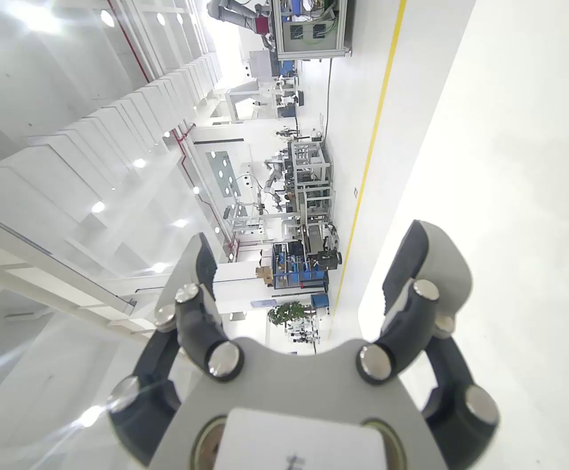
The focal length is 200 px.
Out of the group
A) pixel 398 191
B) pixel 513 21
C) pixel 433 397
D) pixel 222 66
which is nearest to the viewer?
pixel 433 397

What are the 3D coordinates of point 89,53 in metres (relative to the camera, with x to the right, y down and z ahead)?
(-4.004, -3.133, 3.710)

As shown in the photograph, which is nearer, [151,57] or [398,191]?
[398,191]

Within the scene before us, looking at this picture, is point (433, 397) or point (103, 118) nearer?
point (433, 397)

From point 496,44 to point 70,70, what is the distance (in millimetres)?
5833

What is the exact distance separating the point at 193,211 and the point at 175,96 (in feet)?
10.040

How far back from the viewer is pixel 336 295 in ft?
15.575

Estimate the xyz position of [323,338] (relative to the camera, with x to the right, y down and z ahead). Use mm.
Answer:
(713, 3806, 6335)

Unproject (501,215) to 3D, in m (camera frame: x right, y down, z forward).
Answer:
(0.216, -0.005, 0.214)

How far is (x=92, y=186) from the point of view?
3.125 m

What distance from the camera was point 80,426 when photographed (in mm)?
3281

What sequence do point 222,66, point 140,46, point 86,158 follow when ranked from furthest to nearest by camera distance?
point 222,66 > point 140,46 > point 86,158

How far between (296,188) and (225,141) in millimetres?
3595

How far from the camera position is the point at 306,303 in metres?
5.951

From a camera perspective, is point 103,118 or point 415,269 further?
point 103,118

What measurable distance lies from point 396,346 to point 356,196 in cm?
282.9

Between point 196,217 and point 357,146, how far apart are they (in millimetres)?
5600

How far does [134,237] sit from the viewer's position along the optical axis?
14.502ft

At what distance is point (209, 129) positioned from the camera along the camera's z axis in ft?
20.423

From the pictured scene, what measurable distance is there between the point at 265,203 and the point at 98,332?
4220mm

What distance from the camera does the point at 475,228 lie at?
24.6cm

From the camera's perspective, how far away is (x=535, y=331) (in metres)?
0.191

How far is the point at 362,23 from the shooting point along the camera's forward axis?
200.2cm
